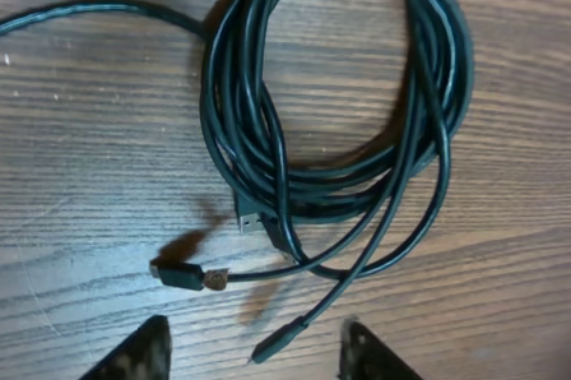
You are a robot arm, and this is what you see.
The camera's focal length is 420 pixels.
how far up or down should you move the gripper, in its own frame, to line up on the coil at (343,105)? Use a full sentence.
The up/down offset of the coil at (343,105) from the tool axis, in the end effector's frame, is 27 mm up.
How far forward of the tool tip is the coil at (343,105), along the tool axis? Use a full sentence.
The coil at (343,105) lies ahead of the gripper tips, along the gripper axis, by 108 mm.
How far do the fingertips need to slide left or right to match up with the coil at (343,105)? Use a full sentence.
Laterally, the coil at (343,105) lies away from the gripper tips by 36 mm right.
